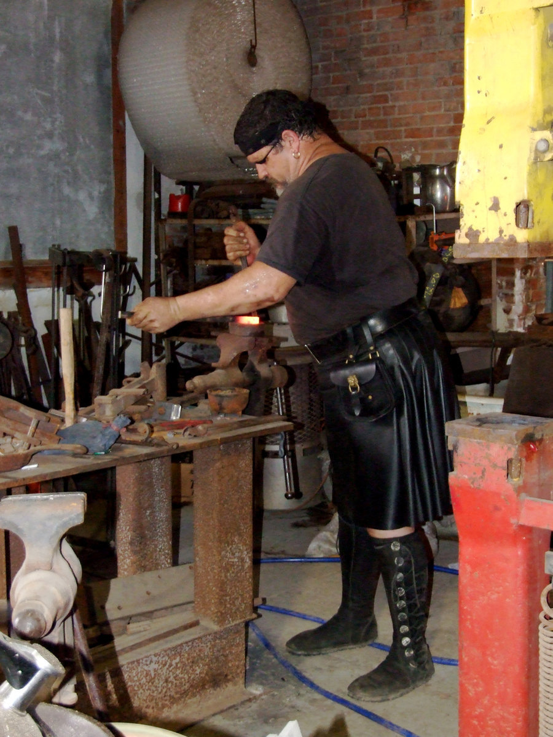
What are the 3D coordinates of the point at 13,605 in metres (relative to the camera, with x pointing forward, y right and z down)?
(1.15, -0.38, 0.34)

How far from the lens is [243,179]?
5098 millimetres

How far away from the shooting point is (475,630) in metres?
1.49

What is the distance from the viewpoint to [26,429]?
91.7 inches

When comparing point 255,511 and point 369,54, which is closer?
point 255,511

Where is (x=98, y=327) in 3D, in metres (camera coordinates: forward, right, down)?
(4.95, -1.09, -0.25)

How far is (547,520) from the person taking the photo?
137 cm

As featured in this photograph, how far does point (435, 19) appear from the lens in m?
5.35

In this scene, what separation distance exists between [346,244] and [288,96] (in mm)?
518

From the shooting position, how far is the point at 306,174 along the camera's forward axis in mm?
2326

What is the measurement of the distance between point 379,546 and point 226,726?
716mm

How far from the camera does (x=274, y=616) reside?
3.22m

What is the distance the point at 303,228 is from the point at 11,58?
3309mm

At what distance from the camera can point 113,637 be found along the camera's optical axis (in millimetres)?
2482

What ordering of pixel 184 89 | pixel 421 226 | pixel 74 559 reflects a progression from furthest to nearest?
pixel 421 226
pixel 184 89
pixel 74 559

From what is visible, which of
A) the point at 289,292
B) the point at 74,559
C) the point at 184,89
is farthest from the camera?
the point at 184,89

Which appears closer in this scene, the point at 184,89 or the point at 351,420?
the point at 351,420

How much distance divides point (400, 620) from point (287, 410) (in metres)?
2.01

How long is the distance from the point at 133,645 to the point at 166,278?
123 inches

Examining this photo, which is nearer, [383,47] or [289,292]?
[289,292]

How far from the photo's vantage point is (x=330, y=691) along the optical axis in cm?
263

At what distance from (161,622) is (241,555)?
324 millimetres

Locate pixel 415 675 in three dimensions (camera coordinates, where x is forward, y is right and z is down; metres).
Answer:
(2.58, 0.44, 0.98)
